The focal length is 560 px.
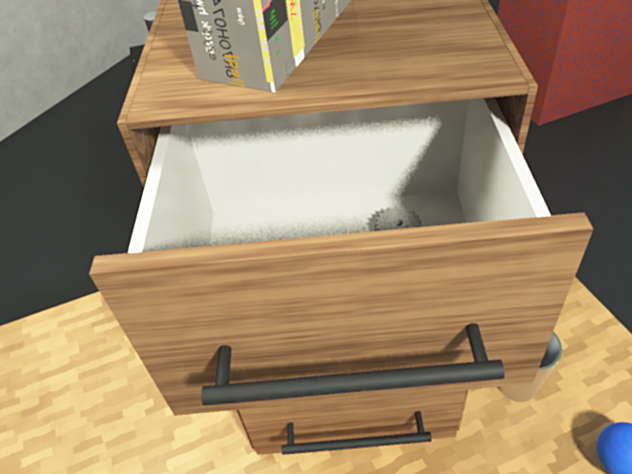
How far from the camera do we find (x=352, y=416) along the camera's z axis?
0.65 metres

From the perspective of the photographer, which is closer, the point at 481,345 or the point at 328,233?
the point at 481,345

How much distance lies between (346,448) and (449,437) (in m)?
0.16

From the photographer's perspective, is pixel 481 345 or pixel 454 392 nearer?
pixel 481 345

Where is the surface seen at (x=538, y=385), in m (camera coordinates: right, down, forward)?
(0.281, 0.187, 0.693)

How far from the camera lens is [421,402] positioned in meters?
0.63

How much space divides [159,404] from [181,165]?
1.522 ft

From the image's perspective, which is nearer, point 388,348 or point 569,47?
point 388,348

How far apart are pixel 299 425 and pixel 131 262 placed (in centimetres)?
43.3

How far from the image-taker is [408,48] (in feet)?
1.30

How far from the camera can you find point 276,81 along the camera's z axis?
14.45 inches

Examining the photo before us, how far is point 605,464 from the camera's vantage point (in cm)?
63.7

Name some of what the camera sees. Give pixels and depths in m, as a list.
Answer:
- ball [627,450]: 0.617 m

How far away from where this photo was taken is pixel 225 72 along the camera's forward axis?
37.5 centimetres

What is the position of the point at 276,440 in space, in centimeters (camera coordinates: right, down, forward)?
(-4.9, 24.9, 68.4)

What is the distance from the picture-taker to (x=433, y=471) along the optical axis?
683 mm

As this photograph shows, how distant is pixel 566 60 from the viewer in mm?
2370

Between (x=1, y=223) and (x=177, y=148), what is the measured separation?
92.75 inches
